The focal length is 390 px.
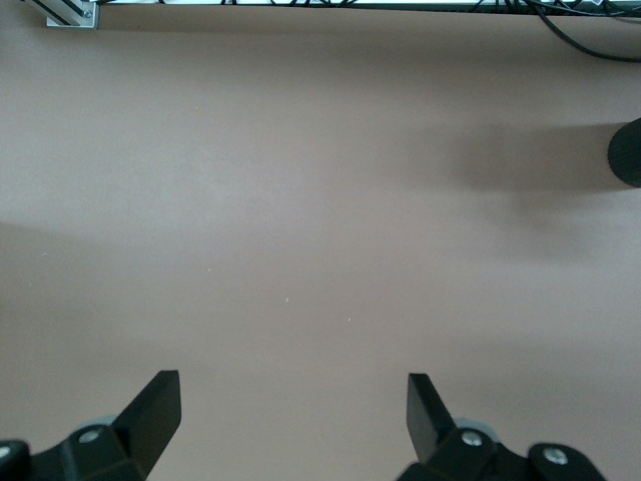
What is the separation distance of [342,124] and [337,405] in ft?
1.39

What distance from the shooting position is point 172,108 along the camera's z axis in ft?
1.99

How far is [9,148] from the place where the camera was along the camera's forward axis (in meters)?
0.63

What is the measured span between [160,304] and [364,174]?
14.77 inches

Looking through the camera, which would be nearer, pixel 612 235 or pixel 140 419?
pixel 140 419

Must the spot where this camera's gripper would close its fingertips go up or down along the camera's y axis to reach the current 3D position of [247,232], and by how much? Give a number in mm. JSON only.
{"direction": "up", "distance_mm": 74}

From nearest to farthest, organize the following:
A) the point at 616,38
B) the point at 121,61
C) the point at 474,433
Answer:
the point at 474,433
the point at 616,38
the point at 121,61

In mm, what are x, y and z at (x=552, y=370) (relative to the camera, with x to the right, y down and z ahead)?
(334, 186, 559)

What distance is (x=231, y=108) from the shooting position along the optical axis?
1.961 ft

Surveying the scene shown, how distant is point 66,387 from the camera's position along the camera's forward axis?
623 millimetres

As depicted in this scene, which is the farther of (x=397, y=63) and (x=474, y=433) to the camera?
(x=397, y=63)

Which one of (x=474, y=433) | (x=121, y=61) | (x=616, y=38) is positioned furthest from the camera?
(x=121, y=61)

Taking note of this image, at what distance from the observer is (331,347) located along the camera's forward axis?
1.923 feet

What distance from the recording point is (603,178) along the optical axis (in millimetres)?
552

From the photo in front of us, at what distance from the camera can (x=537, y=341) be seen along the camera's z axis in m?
0.56

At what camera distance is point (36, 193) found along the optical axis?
2.053 ft

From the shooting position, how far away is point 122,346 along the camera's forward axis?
615 millimetres

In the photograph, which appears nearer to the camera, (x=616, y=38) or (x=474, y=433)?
(x=474, y=433)

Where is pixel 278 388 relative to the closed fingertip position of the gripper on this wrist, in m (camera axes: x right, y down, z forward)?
(-0.057, 0.165, 0.430)

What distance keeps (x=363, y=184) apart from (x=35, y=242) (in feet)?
1.76

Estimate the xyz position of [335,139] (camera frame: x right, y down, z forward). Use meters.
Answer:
(0.018, -0.154, 0.584)

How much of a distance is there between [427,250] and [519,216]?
5.56 inches

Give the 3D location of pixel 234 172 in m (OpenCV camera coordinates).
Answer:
(-0.136, -0.107, 0.598)

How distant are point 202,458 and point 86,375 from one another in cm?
23.0

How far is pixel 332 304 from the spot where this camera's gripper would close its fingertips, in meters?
0.42

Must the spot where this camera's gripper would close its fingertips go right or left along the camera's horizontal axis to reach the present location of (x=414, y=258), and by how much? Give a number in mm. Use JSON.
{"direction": "right", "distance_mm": 146}

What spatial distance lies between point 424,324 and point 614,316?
10.63 inches
